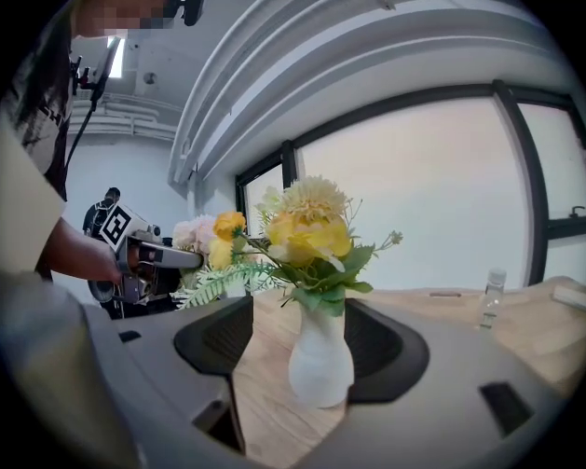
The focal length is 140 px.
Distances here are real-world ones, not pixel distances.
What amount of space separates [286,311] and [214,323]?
0.447m

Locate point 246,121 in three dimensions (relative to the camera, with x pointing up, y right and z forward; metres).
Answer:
(1.000, -0.414, 1.014)

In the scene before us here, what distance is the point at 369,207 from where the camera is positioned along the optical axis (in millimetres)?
818

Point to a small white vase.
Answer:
(322,365)

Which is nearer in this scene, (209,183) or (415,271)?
(415,271)

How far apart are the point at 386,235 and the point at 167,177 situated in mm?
3058

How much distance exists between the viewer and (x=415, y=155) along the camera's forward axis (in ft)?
1.943

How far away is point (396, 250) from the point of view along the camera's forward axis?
0.734 metres

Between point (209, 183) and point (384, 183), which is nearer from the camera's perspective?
point (384, 183)

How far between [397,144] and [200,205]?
8.199ft

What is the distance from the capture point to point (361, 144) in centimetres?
79.0

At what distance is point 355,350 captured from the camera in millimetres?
73

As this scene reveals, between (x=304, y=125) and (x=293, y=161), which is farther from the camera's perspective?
(x=293, y=161)

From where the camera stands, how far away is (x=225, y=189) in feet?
5.428

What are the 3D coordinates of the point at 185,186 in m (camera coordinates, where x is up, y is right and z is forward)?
(0.836, -1.860, 2.024)

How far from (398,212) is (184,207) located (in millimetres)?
2816

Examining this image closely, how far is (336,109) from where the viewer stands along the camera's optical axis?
28.33 inches

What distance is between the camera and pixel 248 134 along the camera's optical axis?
1.038 meters
